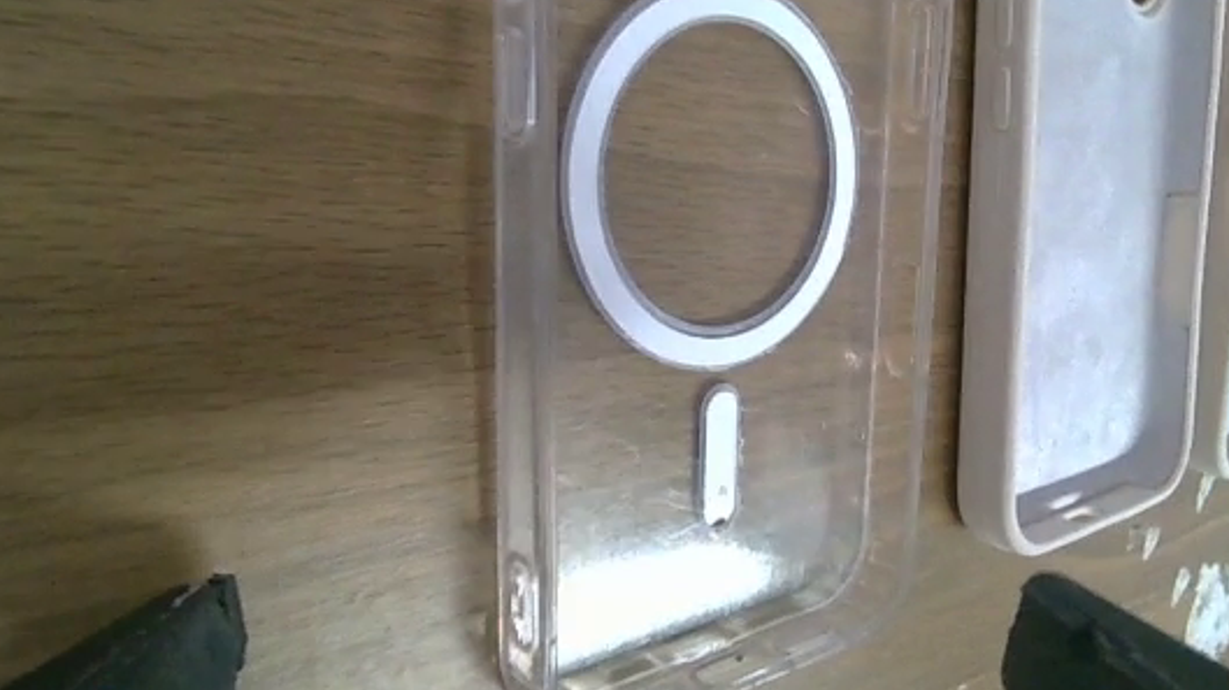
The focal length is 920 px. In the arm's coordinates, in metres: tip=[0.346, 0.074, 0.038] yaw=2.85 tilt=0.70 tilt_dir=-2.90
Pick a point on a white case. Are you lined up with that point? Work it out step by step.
White case: pixel (1095, 84)
Going straight down, the gripper lands at: (489, 555)
Error right in the image ≈ 0.137 m
Error up in the image ≈ 0.068 m
Image right, in the arm's axes = (cos(yaw), sin(yaw)) = (cos(2.85), sin(2.85)) = (-0.958, 0.287)
Image up, in the arm's axes = (-sin(yaw), cos(yaw)) = (-0.287, -0.958)
Move = error right × image right + error up × image up = 0.137 × (-0.958, 0.287) + 0.068 × (-0.287, -0.958) = (-0.151, -0.026) m
Goal = tip + move = (0.346, 0.074) + (-0.151, -0.026) = (0.195, 0.048) m
Distance to move = √((-0.151)² + (-0.026)²) = 0.153 m
Lined up (within 0.02 m)? 0.153 ≥ 0.02, so no
